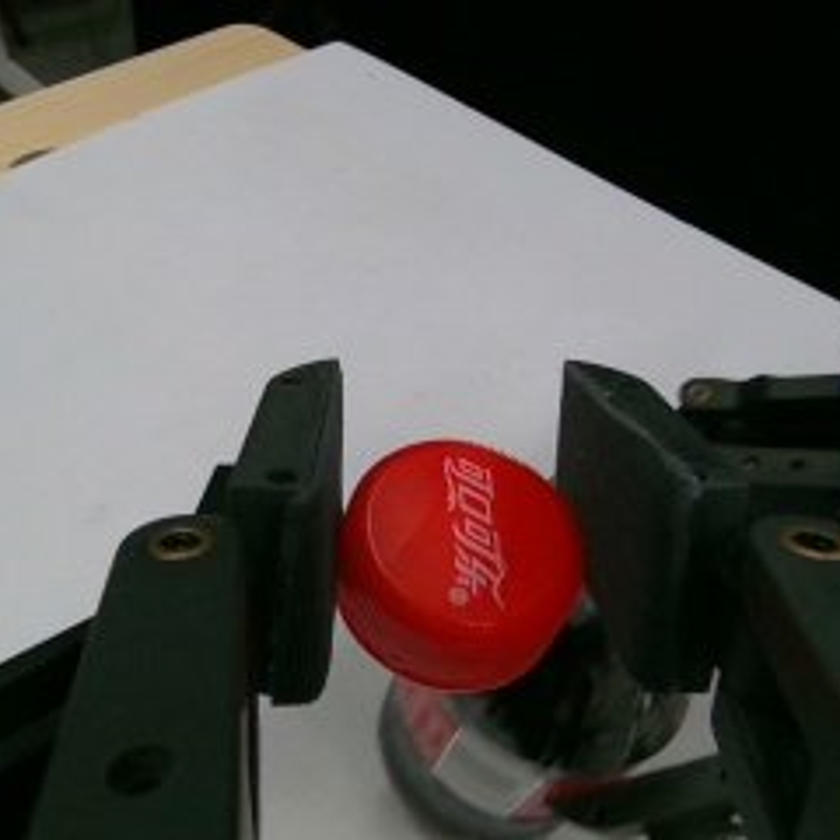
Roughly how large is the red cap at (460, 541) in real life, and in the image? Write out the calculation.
Real span ≈ 3.0 cm
Endpoints: (460, 442), (460, 687)
Apparent span = 687 − 442 = 245 px
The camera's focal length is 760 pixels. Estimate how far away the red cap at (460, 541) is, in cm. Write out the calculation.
Depth = focal length × real span / apparent span = 760 × 3.0 / 245 = 9.3 cm
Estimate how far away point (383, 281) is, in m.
0.416
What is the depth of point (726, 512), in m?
0.079
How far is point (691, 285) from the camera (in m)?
0.459
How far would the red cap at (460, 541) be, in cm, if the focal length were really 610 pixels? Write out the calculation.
Depth = focal length × real span / apparent span = 610 × 3.0 / 245 = 7.5 cm
